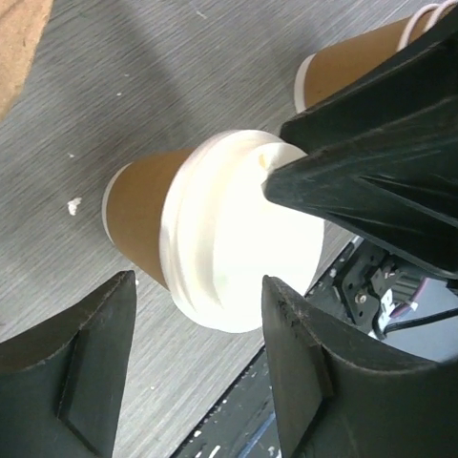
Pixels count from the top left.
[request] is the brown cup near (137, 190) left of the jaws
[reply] Yes.
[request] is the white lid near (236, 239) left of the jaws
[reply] No.
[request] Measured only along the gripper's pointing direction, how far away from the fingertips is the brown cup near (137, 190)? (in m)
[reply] Roughly 0.059 meters.
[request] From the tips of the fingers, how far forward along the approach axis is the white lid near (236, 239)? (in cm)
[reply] Roughly 1.8 centimeters.
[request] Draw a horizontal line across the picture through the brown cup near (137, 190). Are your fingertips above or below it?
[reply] Below.
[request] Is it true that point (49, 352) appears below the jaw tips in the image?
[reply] Yes.
